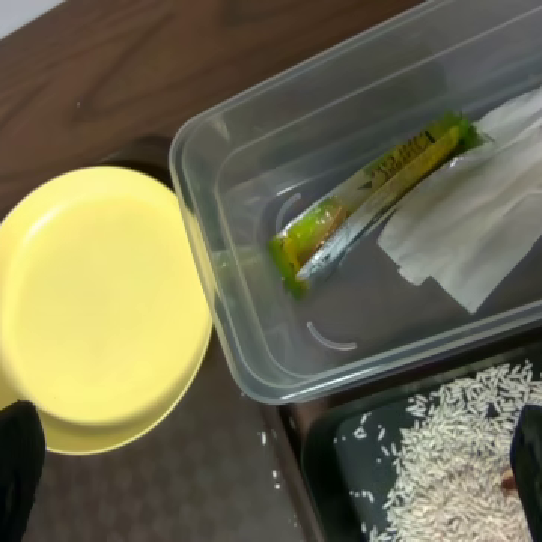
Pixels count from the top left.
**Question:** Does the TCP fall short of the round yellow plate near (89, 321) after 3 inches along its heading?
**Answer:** yep

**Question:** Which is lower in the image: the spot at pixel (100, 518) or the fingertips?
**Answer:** the spot at pixel (100, 518)

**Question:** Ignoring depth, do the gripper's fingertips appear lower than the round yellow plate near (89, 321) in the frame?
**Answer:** yep

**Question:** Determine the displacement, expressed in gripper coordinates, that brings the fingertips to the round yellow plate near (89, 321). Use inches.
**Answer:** 4.9 left; 3.9 down; 8.4 forward

